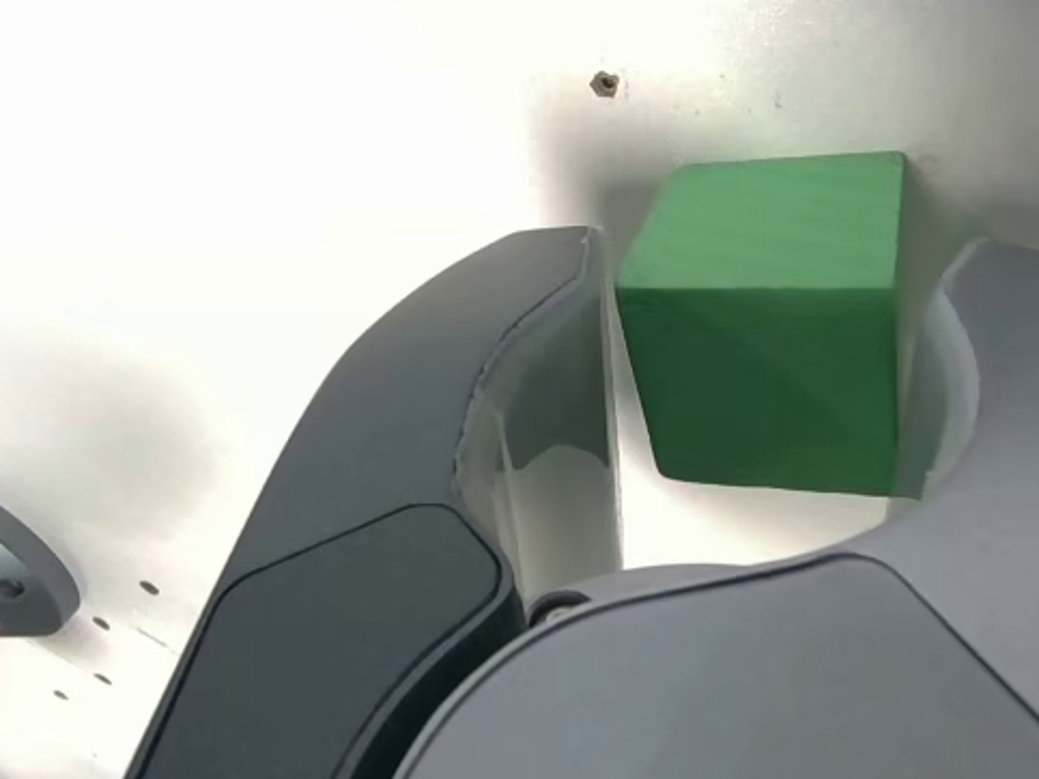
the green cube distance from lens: 11.3 cm
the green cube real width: 3.8 cm
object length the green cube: 5.5 cm
